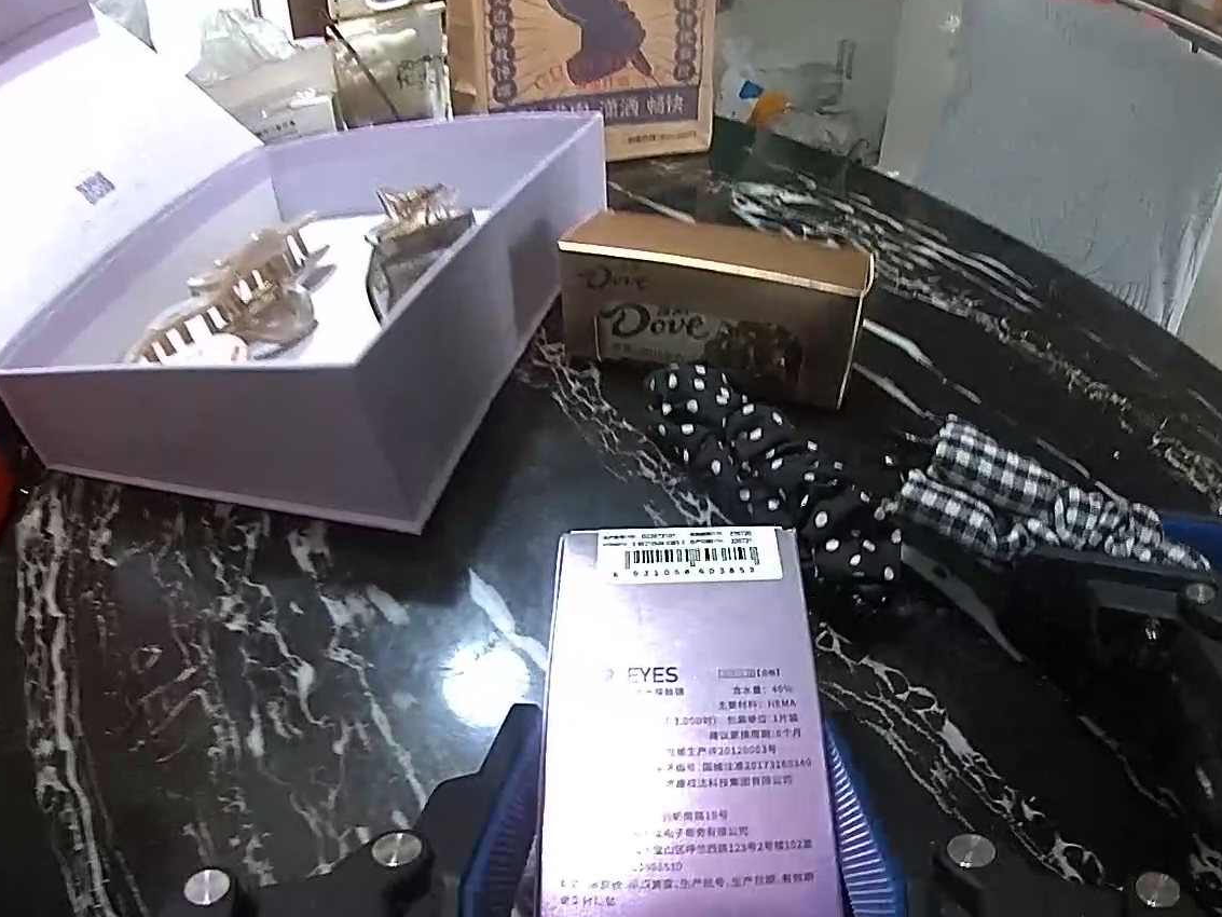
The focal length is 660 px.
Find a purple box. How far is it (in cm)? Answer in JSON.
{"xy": [684, 748], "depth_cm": 11.1}
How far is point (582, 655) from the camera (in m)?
0.12
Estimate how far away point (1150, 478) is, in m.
0.20
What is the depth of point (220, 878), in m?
0.06
